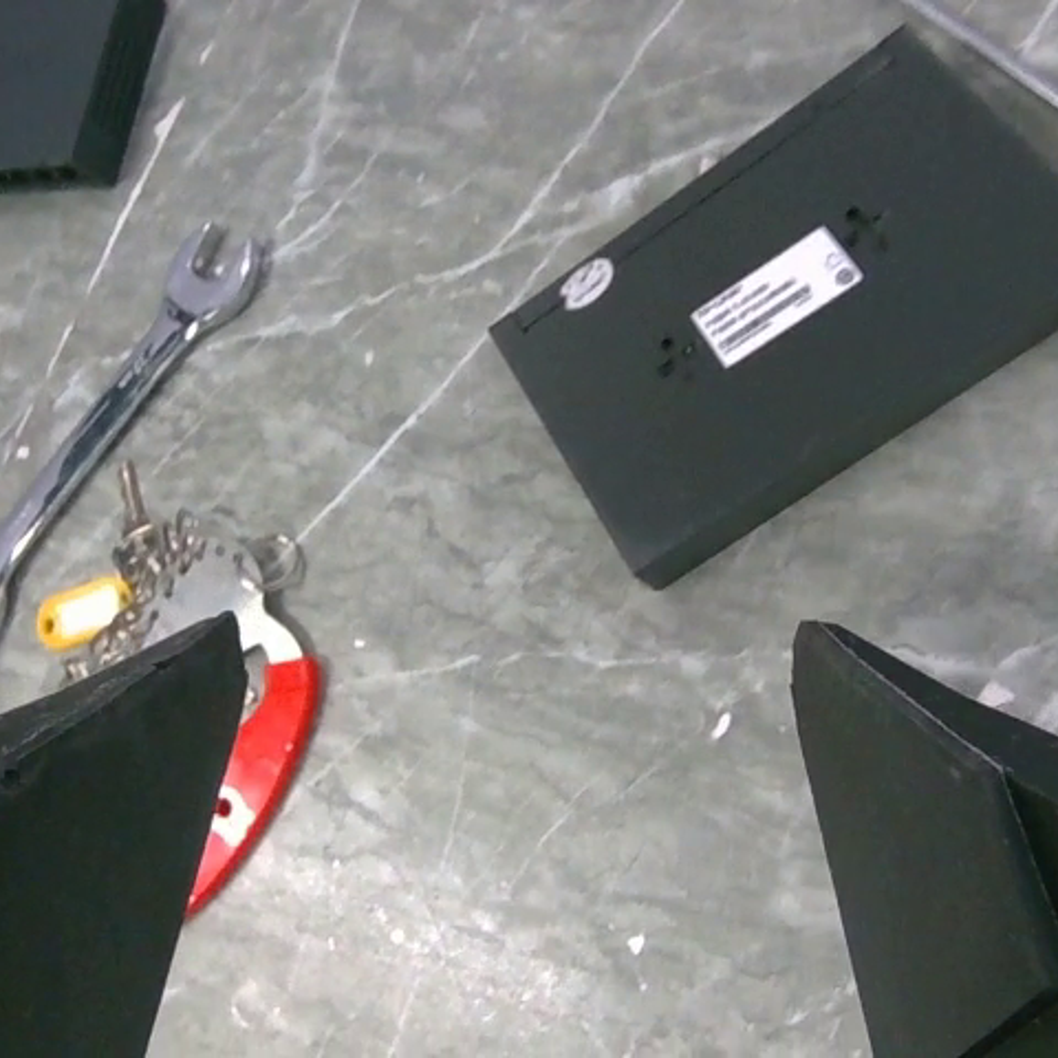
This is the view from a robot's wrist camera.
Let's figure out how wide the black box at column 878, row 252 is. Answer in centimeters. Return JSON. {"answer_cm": 10.1}
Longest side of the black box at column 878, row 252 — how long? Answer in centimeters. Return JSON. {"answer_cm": 15.6}
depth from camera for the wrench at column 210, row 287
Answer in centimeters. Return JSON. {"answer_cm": 39.0}
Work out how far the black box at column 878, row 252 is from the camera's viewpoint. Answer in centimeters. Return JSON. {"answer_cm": 27.2}
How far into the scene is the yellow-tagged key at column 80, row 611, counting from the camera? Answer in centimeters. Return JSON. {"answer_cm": 38.1}
